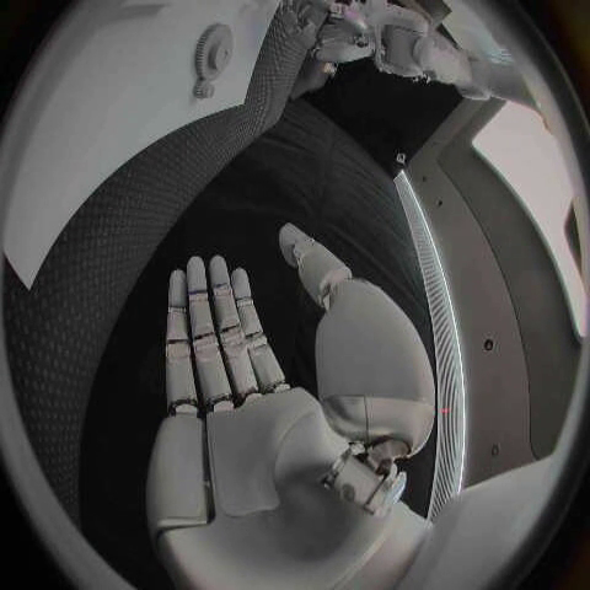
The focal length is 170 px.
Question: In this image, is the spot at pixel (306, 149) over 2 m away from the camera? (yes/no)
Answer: no

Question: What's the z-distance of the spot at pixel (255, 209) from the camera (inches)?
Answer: about 29.5 in

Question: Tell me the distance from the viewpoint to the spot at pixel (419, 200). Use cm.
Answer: about 191.0 cm

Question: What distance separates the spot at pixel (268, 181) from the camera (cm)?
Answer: about 87.1 cm

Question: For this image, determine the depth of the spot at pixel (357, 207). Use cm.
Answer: about 121.7 cm

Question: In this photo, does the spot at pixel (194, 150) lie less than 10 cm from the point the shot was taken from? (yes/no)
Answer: no

